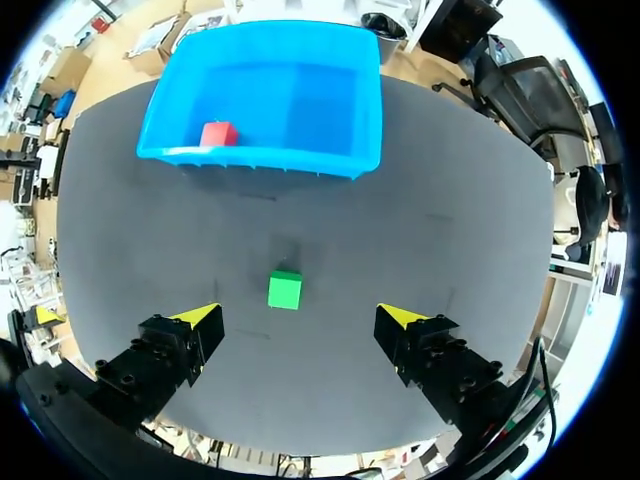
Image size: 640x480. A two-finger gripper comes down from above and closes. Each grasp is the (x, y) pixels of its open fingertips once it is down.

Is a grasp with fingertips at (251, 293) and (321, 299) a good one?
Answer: Yes

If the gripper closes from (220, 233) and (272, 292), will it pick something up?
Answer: No

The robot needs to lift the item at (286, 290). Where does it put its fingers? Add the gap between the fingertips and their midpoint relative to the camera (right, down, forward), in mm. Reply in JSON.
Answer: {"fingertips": [[262, 284], [310, 289]], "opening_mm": 50, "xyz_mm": [-22, 56, 213]}

